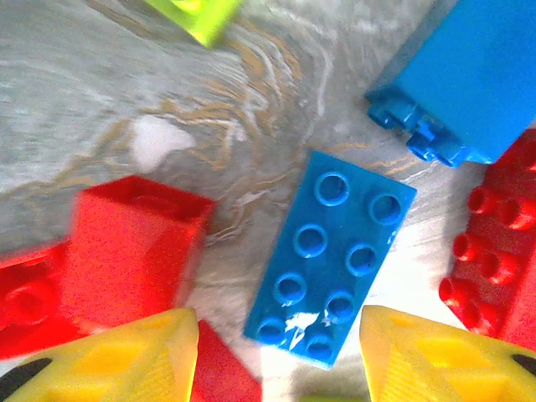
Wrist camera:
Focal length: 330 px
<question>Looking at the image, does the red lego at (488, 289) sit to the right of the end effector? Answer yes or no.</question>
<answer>Yes</answer>
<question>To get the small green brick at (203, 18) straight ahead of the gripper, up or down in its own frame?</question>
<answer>Up</answer>
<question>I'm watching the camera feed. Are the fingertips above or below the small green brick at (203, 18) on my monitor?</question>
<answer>Below</answer>
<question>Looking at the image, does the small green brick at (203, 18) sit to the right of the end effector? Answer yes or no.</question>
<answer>No</answer>
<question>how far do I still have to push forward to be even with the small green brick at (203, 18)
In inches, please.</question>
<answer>1.2 in</answer>
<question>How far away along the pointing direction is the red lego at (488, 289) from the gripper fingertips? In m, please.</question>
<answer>0.008 m</answer>
